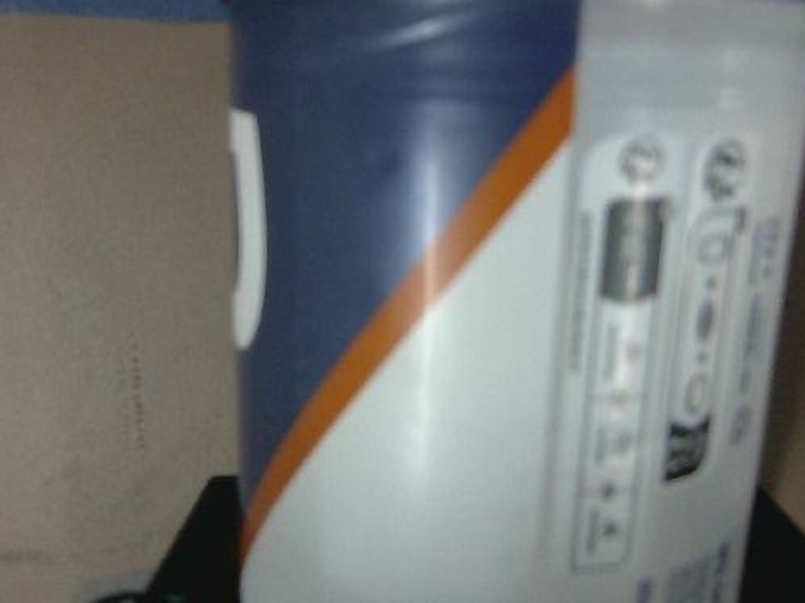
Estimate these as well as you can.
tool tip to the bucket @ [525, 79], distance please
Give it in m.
0.117 metres

